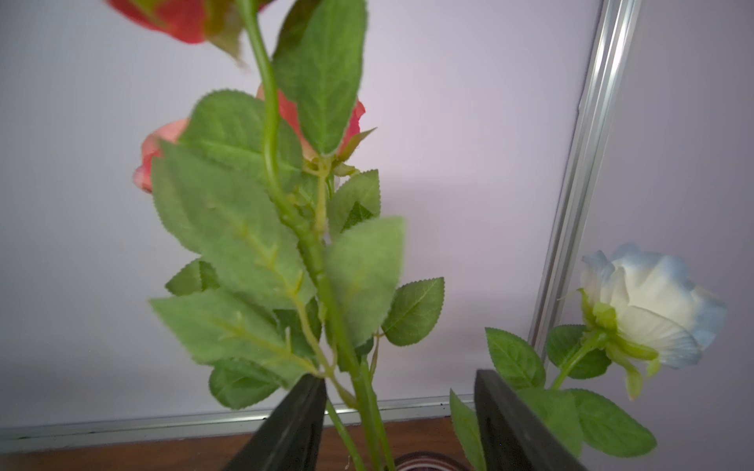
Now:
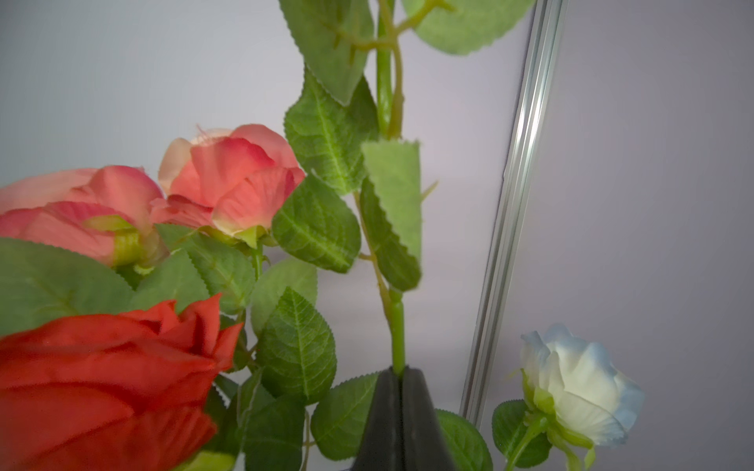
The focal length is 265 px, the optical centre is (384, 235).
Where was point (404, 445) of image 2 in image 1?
on the gripper
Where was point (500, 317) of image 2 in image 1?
[573, 265]
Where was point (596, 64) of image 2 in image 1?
out of view
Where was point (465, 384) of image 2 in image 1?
[532, 333]
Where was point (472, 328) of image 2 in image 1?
[539, 277]
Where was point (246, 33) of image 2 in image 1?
out of view
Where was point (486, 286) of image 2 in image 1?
[557, 232]
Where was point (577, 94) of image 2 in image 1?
out of view
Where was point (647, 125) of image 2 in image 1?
out of view
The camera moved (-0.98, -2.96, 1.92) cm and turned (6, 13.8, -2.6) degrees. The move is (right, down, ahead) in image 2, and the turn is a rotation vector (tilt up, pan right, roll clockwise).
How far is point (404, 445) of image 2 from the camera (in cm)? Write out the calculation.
In image 1: it moves with the camera, so can't triangulate
Estimated depth ≈ 5.5 cm
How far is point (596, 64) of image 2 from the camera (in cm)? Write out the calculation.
In image 1: out of view, so can't triangulate
Estimated depth ≈ 37.6 cm
